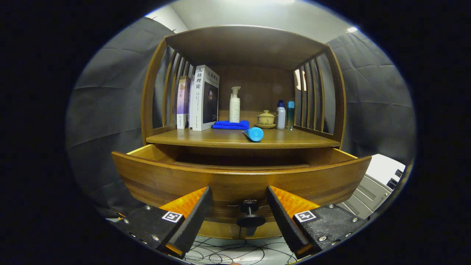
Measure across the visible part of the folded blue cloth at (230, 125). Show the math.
Physical size ≈ 13.7 cm
Edges: (212, 125), (249, 125)
Size in pixels = 249 - 212 = 37 px
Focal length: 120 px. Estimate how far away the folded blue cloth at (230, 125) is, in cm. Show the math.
Distance from the camera = focal length * physical size / size in pixels = 120 * 13.7 / 37 = 44.4 cm
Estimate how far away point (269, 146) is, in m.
0.25
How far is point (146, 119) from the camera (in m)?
0.24
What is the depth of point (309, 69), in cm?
36.6
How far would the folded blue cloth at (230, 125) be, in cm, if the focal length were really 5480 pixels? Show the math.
Distance from the camera = focal length * physical size / size in pixels = 5480 * 13.7 / 37 = 2029.1 cm
